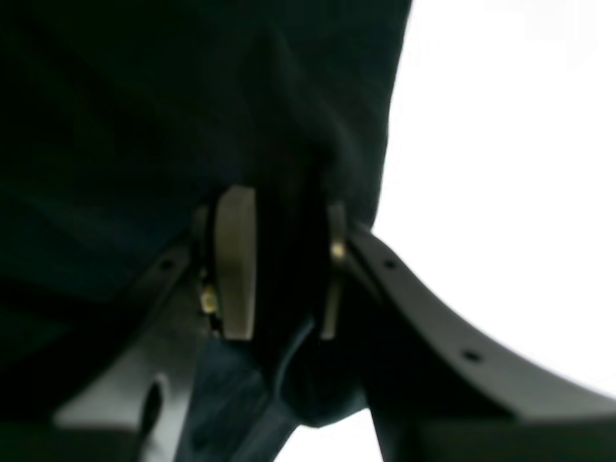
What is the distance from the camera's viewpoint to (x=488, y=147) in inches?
7.64

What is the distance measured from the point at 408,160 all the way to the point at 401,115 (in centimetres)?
2.3

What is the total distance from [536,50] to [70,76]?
22.0 cm

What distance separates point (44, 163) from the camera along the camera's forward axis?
119 millimetres

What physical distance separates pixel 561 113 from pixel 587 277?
100 mm

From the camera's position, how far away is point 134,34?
12.0 centimetres

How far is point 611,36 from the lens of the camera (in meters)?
0.204

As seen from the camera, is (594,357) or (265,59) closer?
(265,59)

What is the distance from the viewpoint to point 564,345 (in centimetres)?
23.0

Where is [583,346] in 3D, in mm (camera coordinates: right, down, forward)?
(172, 73, 234)

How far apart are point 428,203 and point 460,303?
0.061m

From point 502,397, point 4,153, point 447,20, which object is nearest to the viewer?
point 502,397

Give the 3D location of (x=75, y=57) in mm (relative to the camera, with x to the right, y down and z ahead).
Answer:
(-81, -61, 116)

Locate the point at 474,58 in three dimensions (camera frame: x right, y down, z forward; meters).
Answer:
(0.083, -0.087, 0.184)

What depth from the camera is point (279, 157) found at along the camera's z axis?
137 mm

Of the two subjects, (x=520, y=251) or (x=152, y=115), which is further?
(x=520, y=251)

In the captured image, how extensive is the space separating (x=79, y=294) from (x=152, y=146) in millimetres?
65

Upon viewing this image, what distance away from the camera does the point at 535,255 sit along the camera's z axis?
0.701ft

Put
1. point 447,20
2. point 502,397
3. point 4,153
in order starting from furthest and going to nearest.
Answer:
point 447,20 → point 4,153 → point 502,397

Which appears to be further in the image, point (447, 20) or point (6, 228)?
point (447, 20)

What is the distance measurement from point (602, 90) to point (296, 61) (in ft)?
0.604

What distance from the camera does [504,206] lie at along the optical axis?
0.203 metres

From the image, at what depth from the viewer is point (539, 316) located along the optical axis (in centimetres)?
22.1
